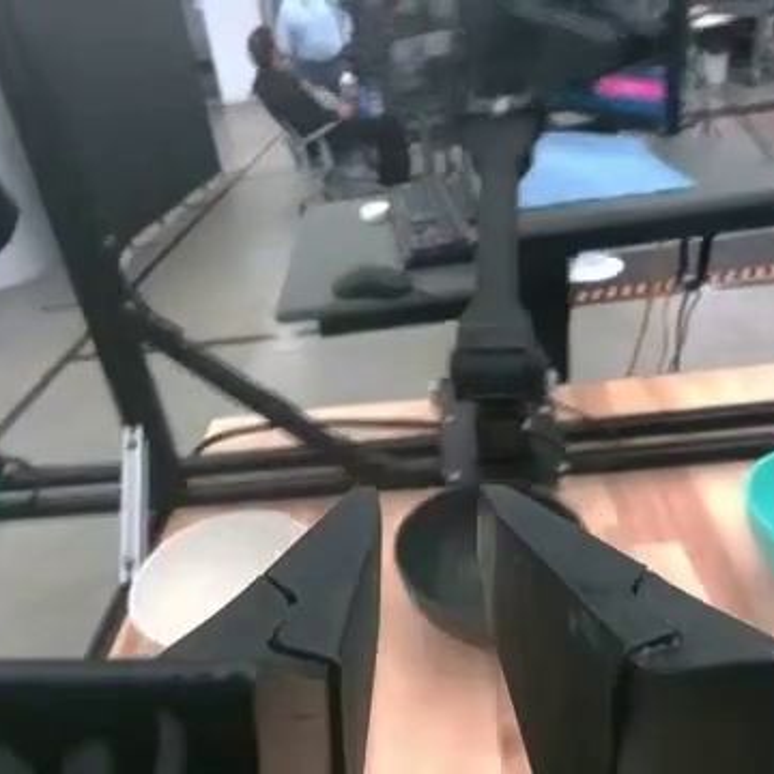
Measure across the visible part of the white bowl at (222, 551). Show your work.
Physical span ≈ 14.2 cm
Edges: (133, 625), (266, 513)
Span in pixels = √((266 − 133)² + (625 − 513)²) = 174 px
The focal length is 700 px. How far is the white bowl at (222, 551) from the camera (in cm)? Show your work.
Distance = focal length × physical span / span in pixels = 700 × 14.2 / 174 = 57.1 cm
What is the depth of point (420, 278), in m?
1.037
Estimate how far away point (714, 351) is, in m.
2.513
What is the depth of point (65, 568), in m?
1.989
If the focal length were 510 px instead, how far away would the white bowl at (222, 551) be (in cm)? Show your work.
Distance = focal length × physical span / span in pixels = 510 × 14.2 / 174 = 41.6 cm
